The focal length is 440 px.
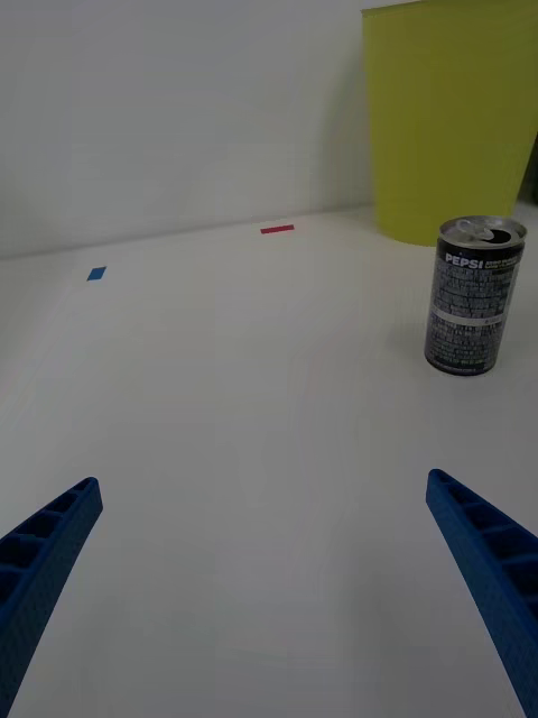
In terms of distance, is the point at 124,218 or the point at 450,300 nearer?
the point at 450,300

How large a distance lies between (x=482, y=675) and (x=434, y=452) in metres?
0.117

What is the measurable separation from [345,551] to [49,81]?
59.5cm

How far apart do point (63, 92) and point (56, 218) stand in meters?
0.159

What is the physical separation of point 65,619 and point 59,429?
0.147 metres

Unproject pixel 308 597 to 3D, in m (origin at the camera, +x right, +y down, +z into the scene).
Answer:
(0.019, 0.110, 0.205)

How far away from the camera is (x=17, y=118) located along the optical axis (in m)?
0.532

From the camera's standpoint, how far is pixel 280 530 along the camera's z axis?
0.235 meters

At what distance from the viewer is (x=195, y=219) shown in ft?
2.065

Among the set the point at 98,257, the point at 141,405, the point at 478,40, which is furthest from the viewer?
the point at 98,257

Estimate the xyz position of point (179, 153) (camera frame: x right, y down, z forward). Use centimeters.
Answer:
(-11.5, -27.3, 57.5)

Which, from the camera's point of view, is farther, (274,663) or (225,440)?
(225,440)

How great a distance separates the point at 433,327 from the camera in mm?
321

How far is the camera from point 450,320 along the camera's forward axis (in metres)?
0.303

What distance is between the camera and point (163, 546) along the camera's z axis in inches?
9.23

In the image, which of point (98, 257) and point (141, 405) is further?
point (98, 257)

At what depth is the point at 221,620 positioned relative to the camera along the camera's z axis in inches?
7.88

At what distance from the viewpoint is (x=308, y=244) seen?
1.823 ft

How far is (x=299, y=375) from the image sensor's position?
1.128 feet

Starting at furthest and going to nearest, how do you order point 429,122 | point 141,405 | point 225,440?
point 429,122 → point 141,405 → point 225,440

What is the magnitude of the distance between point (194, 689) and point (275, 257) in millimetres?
441

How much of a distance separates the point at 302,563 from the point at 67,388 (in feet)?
0.809

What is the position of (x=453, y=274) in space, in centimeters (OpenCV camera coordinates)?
(12.0, -5.6, 28.4)
